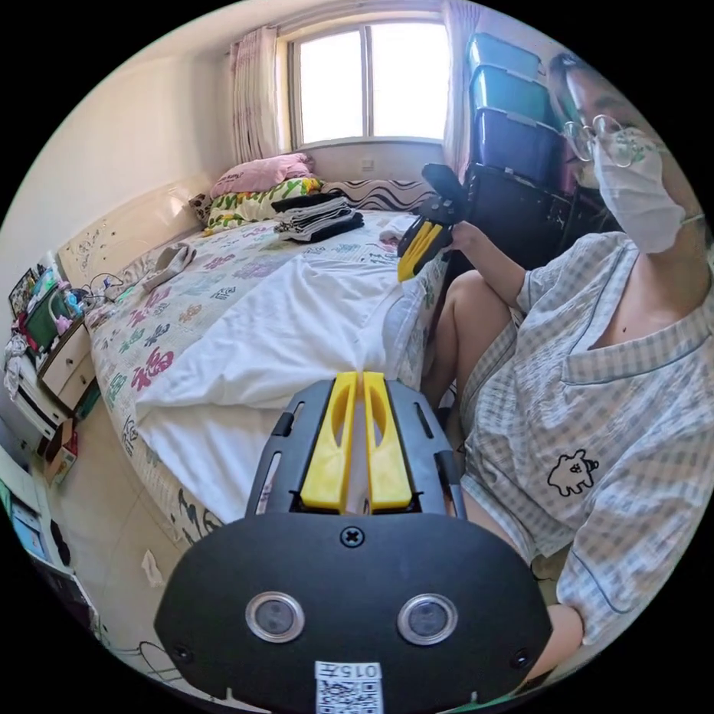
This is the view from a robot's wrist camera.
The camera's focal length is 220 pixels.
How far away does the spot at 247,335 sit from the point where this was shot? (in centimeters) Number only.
35.9
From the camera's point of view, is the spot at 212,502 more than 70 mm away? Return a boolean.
true
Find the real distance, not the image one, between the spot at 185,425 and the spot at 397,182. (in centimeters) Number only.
163.4
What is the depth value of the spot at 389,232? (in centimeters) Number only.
71.8
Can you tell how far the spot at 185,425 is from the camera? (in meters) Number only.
0.231
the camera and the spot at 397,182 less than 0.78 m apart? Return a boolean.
false
